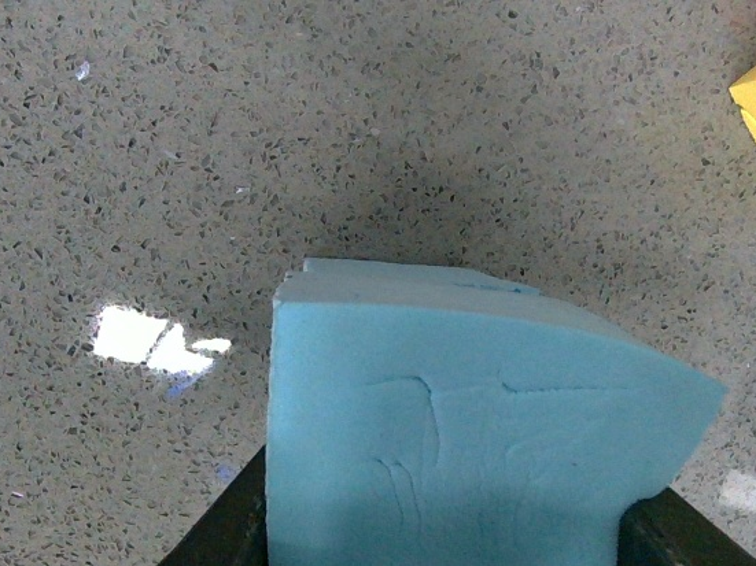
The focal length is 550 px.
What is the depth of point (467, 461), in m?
0.07
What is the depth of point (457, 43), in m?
0.18
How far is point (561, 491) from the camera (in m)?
0.07
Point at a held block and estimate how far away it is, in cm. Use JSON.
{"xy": [465, 480], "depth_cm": 7.1}
